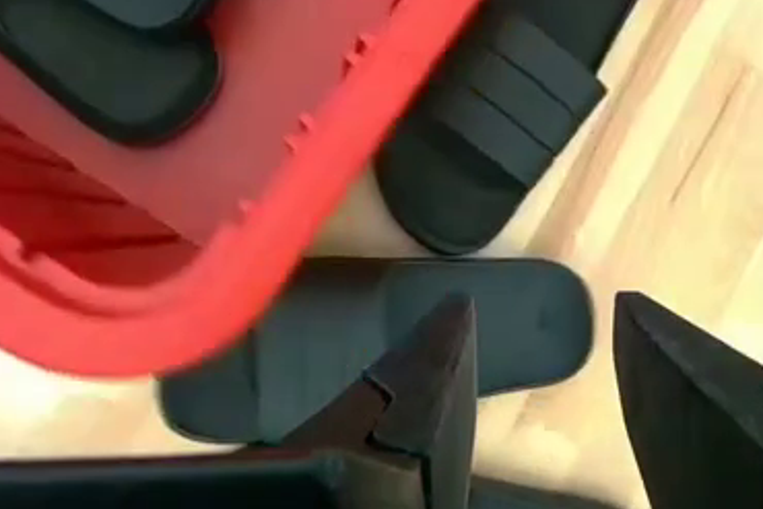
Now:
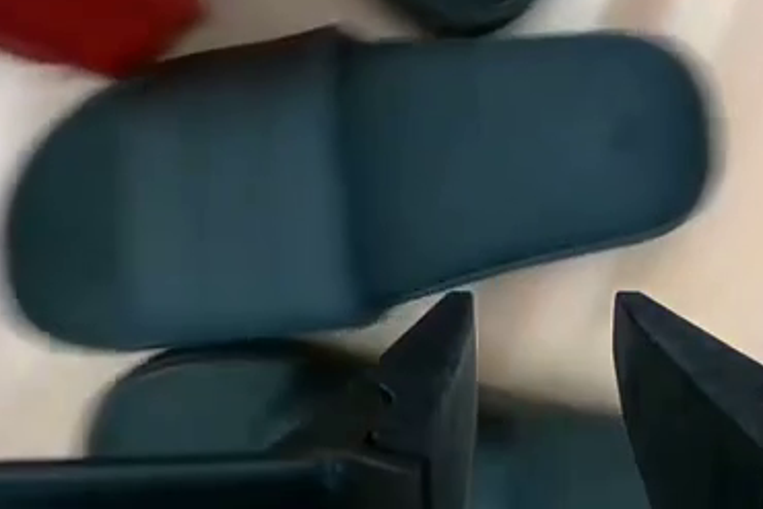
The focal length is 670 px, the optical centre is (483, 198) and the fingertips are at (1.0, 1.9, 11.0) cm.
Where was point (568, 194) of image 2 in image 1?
[507, 359]
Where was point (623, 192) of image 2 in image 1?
[542, 356]
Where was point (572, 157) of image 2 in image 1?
[511, 337]
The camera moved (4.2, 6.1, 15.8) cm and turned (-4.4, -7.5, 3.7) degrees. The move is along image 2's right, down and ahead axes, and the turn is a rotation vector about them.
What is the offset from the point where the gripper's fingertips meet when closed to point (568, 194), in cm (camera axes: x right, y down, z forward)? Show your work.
Same point in image 1: (507, 359)
Lens distortion: small
With the camera's turn undone = (507, 359) rotated by (4.4, 7.5, -3.7) degrees = (603, 303)
Parallax in y = 303 − 194 = 109 px
Pixels from centre = 303 − 198 = 105 px
Depth = (focal length × move down − pixels from centre × move ahead) / parallax = (670 × 6.1 − 105 × 15.8) / 109 = (4087 − 1659) / 109 = 2428 / 109 = 22.3 cm
Right of the camera = (x − centre x) × depth / focal length = (568 − 483) × 22.3 / 670 = 2.8 cm
Down from the camera = (y − centre y) × depth / focal length = (194 − 198) × 22.3 / 670 = -0.1 cm
From the fingertips = (right, down, depth) − fingertips = (2.8, -0.1, 22.3) − (1.0, 1.9, 11.0) = (1.8, -2.0, 11.3) cm
Between the fingers? no
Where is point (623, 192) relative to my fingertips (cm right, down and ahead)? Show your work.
Same point in image 1: (542, 356)
Lens distortion: small
With the camera's turn undone = (542, 356) rotated by (4.4, 7.5, -3.7) degrees = (639, 298)
Parallax in y = 298 − 192 = 106 px
Pixels from centre = 298 − 198 = 100 px
Depth = (focal length × move down − pixels from centre × move ahead) / parallax = (670 × 6.1 − 100 × 15.8) / 106 = (4087 − 1580) / 106 = 2507 / 106 = 23.7 cm
Right of the camera = (x − centre x) × depth / focal length = (623 − 483) × 23.7 / 670 = 5.0 cm
Down from the camera = (y − centre y) × depth / focal length = (192 − 198) × 23.7 / 670 = -0.2 cm
From the fingertips = (right, down, depth) − fingertips = (5.0, -0.2, 23.7) − (1.0, 1.9, 11.0) = (4.0, -2.1, 12.7) cm
Between the fingers? no
